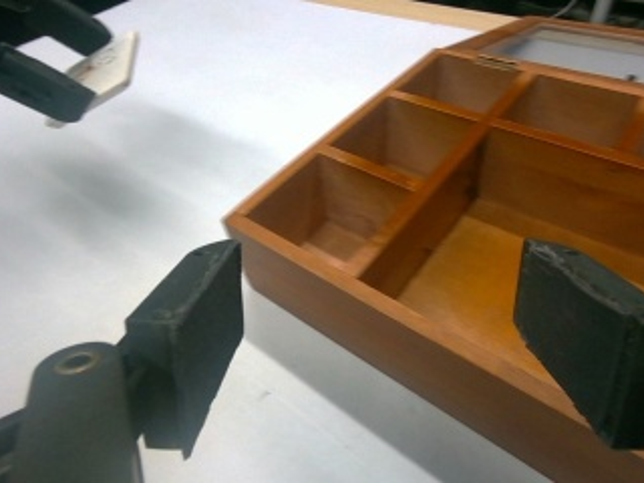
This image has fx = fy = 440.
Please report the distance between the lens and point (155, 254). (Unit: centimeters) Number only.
26.1
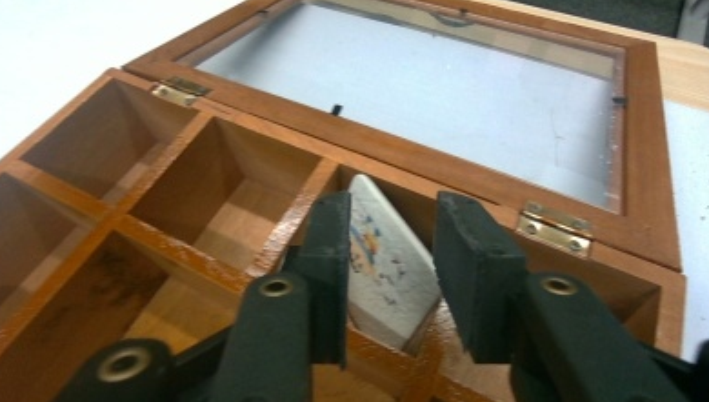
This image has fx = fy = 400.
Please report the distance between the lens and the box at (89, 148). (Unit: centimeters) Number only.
19.7
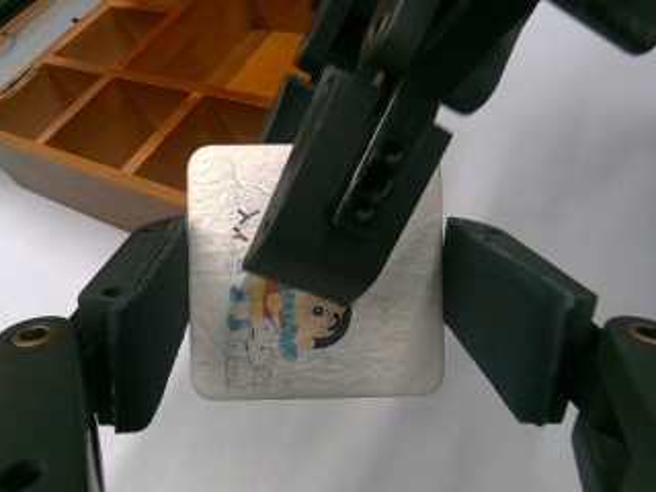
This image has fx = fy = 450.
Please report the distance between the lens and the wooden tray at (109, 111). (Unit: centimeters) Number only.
23.9
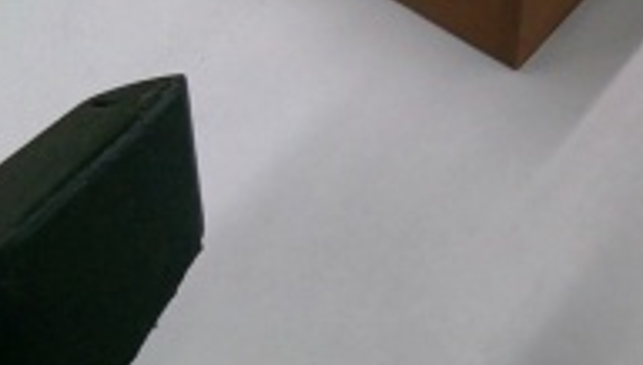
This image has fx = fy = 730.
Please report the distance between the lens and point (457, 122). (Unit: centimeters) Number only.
19.9
